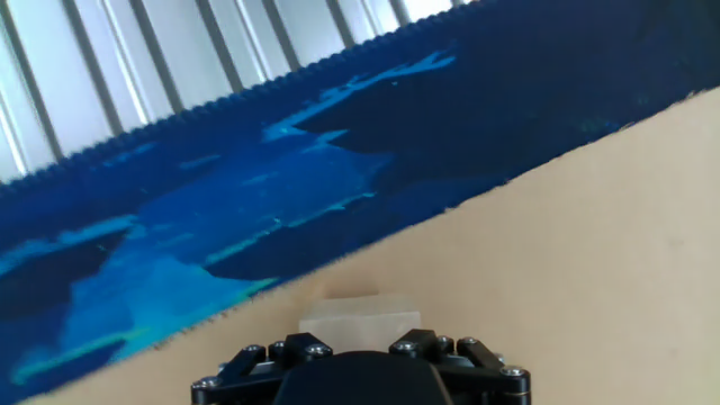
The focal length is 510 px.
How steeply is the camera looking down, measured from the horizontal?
82 deg.
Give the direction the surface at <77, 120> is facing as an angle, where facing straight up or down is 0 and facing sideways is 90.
1 deg.
